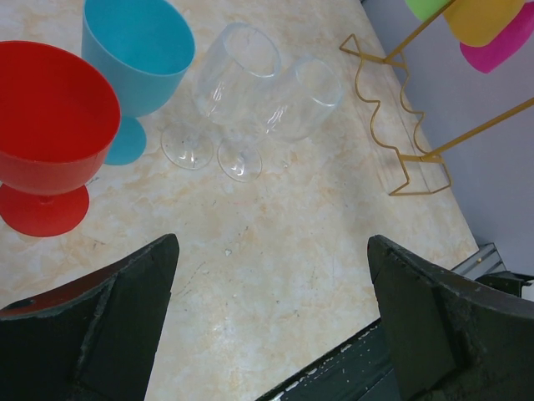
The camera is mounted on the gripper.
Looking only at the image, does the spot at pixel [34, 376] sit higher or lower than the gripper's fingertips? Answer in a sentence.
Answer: The spot at pixel [34, 376] is lower in the image.
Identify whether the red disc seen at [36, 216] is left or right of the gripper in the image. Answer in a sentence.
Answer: To bring the tool in line with the red disc seen at [36, 216], nudge it left.
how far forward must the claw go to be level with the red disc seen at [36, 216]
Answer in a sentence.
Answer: Only counting the approach direction, the red disc seen at [36, 216] is forward of the fingertip plane by 10.0 cm.
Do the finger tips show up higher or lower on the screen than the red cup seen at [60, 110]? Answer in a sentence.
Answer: In the camera image, the finger tips appear lower than the red cup seen at [60, 110].
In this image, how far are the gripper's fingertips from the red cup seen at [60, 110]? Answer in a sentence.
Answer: The separation between the fingertips and the red cup measures 19.6 cm.
